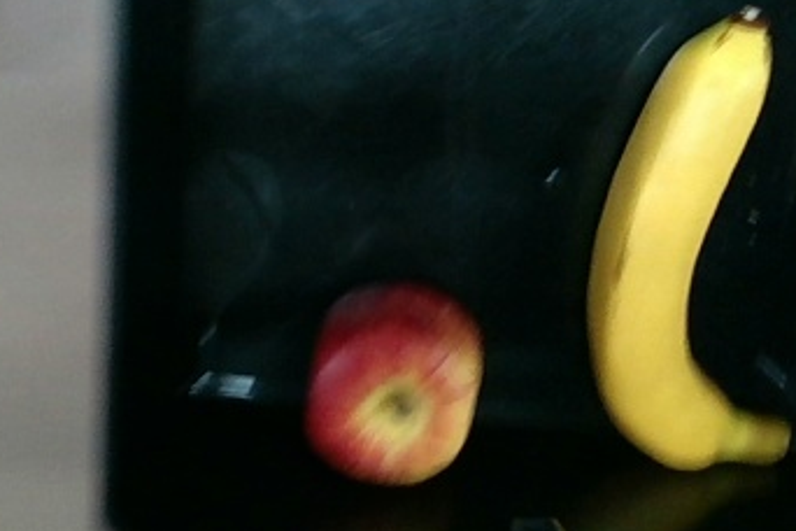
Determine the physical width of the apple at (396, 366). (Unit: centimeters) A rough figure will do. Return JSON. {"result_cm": 6}
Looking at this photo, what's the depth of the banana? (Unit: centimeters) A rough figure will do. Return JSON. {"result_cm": 33}
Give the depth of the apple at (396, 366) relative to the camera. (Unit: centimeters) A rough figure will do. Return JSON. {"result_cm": 33}
